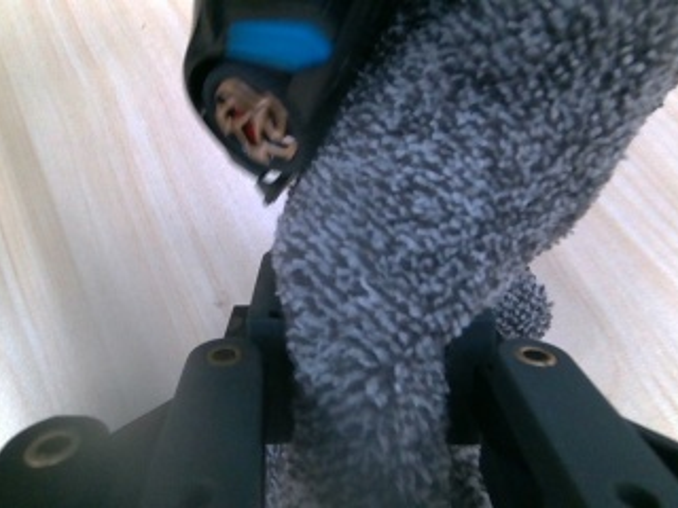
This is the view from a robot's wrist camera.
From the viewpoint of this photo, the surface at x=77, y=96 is 7.8 inches away.
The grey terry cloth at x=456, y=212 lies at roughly 2.7 inches from the camera.
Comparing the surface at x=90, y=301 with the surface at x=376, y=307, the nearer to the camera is the surface at x=376, y=307.
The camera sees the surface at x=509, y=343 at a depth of 3.1 inches.
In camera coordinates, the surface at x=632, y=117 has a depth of 2.6 inches.
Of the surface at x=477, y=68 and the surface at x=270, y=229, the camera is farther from the surface at x=270, y=229.
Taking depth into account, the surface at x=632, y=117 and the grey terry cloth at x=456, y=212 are 1.0 inches apart.
